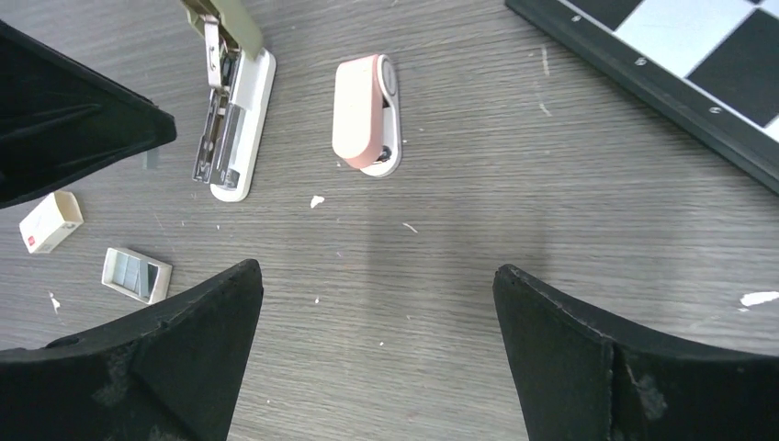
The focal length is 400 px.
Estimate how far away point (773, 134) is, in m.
0.154
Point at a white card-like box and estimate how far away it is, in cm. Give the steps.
Position in the image: (52, 220)
Endpoints: (26, 243), (75, 200)
Apparent span = sqrt((75 - 26)^2 + (243 - 200)^2) = 65 px
True span ≈ 5.8 cm
Depth = focal length * true span / apparent span = 400 * 5.8 / 65 = 35.7 cm
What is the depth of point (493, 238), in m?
0.212
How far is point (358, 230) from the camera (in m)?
0.242
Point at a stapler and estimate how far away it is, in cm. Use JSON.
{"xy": [366, 106], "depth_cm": 20.3}
